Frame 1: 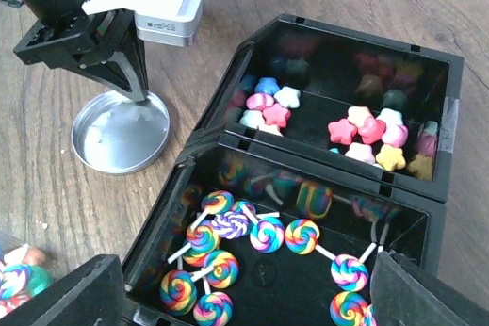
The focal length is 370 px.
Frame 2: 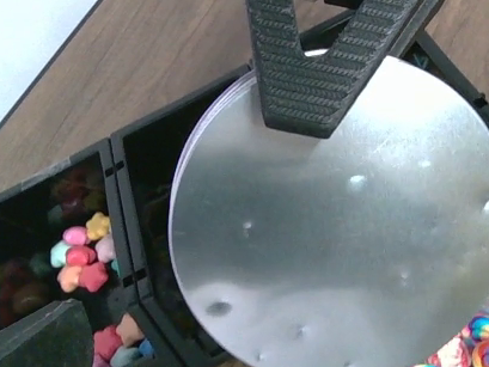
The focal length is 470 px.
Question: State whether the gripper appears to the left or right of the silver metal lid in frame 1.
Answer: right

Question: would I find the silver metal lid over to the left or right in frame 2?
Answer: right

